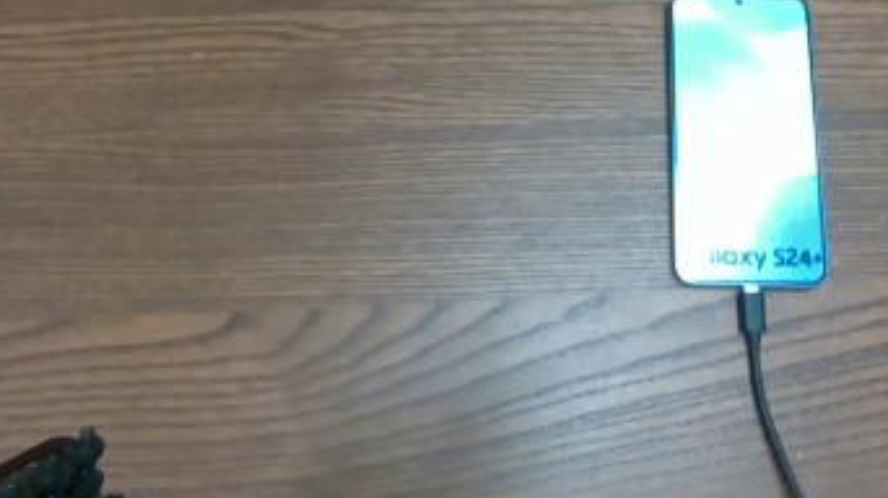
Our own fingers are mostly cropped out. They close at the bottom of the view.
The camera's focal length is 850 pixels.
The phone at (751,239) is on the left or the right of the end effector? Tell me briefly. The answer is right.
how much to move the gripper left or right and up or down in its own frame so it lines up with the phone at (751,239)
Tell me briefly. Move 4.7 inches to the right and 5.3 inches down.
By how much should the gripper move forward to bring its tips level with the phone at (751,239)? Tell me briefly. About 11.6 inches, forward only.
